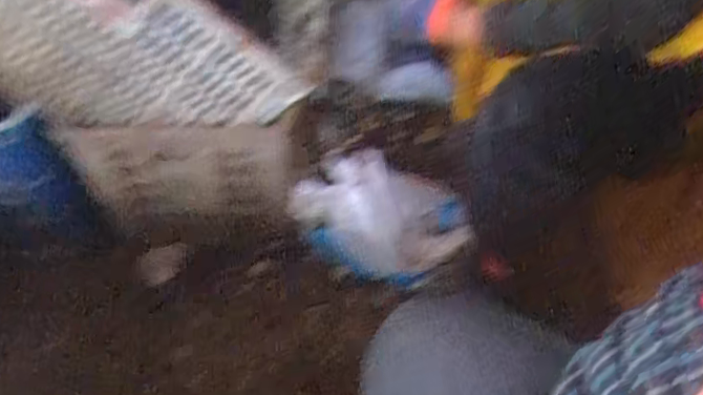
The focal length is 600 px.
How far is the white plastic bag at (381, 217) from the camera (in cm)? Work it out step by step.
Edge pixels: (301, 180), (446, 261)
Physical span ≈ 25.8 cm
Span in pixels = sqrt((446 - 301)^2 + (261 - 180)^2) = 166 px
Depth = focal length * physical span / span in pixels = 600 * 25.8 / 166 = 93.3 cm
